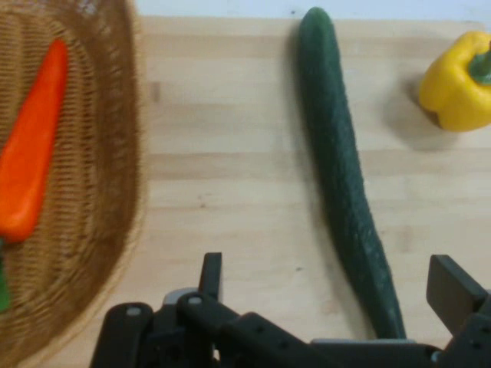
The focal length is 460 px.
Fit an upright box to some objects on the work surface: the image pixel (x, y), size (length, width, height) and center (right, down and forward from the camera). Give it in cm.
- green cucumber: [330, 132]; [28.8, 3.9, 4.1]; [8.1, -1.5, 40.5] cm

